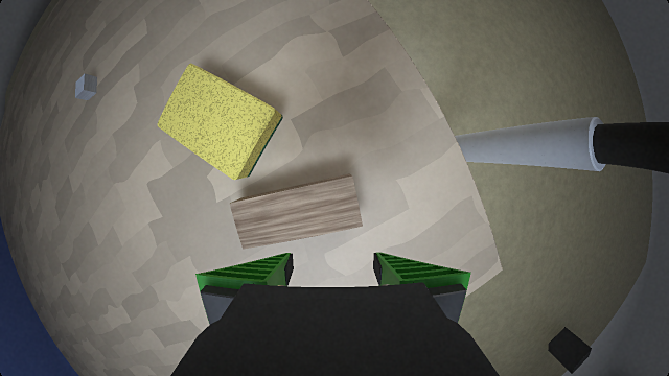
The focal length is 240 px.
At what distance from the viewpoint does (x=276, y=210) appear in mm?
199

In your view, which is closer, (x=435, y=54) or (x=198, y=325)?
(x=198, y=325)

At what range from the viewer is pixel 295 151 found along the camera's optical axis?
22.4cm

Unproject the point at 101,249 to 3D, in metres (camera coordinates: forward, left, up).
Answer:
(0.235, 0.363, -0.095)

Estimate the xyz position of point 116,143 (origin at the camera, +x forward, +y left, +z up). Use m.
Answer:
(0.218, 0.289, 0.059)

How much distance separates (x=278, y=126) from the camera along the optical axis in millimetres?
220

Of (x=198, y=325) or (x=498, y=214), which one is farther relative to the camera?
(x=498, y=214)

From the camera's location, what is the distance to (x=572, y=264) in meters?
1.28

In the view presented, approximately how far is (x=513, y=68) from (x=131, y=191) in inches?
71.98

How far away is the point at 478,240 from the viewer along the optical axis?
0.24 m

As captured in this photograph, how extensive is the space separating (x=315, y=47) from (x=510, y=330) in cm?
227.2

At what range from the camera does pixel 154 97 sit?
212mm

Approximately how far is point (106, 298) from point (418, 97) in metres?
0.57

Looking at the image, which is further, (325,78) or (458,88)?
(458,88)

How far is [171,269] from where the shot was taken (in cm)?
23.8

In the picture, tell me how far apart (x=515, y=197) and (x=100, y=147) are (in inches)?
69.46

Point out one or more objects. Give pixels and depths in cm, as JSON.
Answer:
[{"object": "cube", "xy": [88, 87], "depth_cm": 18.7}, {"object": "block", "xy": [297, 212], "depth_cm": 19.9}, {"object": "sponge", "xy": [218, 121], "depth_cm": 18.4}]

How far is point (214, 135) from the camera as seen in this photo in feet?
0.61
